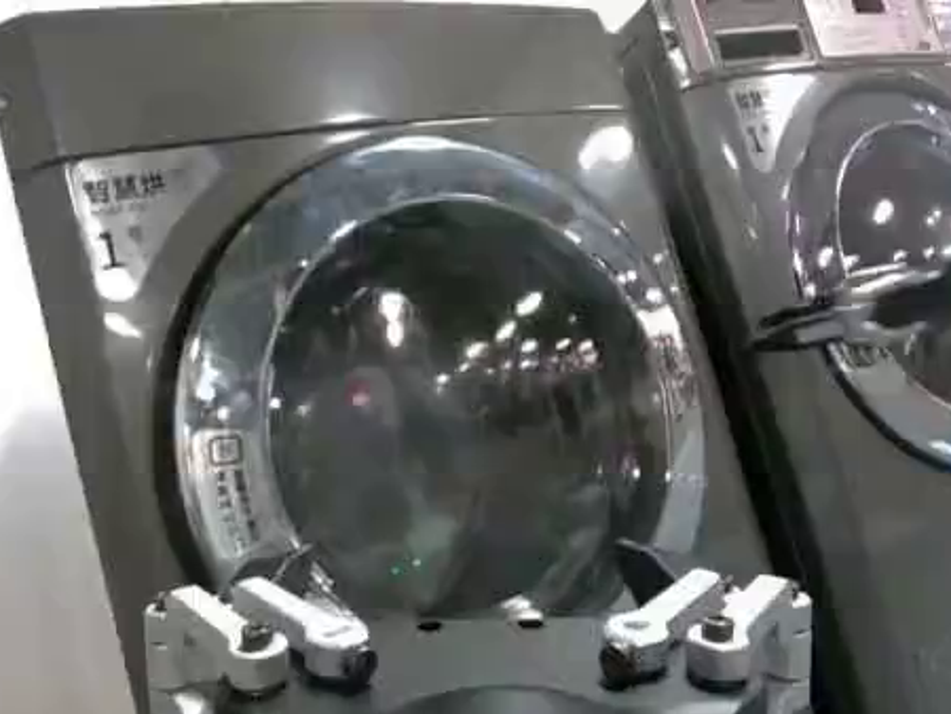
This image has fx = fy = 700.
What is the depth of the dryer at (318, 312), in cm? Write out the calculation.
Physical span: about 65.6 cm
Opposite edges: (59, 377), (660, 228)
Apparent span = sqrt((660 - 59)^2 + (377 - 228)^2) = 619 px
Distance from the camera = focal length * physical span / apparent span = 700 * 65.6 / 619 = 74.2 cm
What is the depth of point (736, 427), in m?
0.88
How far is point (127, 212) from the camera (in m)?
0.60
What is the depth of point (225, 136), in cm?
63.6
